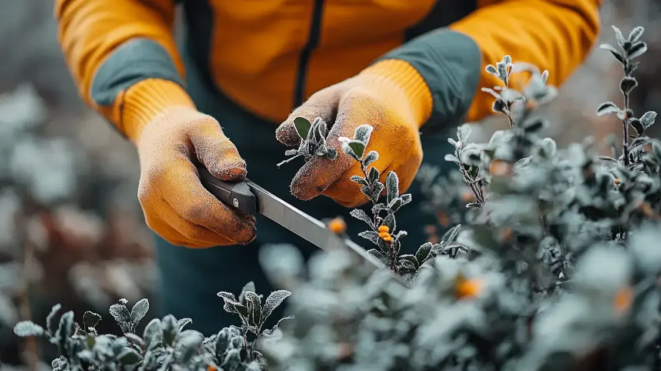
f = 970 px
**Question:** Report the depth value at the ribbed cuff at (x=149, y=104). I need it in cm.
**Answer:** 106.3

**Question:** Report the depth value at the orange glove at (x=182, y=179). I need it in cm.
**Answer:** 92.2

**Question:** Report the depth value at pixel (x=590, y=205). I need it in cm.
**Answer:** 66.4

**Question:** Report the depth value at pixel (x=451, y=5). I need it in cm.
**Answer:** 119.5

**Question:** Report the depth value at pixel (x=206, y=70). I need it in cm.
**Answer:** 123.7

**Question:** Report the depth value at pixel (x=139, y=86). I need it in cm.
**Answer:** 107.7

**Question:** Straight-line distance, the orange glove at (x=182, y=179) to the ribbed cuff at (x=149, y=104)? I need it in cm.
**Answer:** 17.4

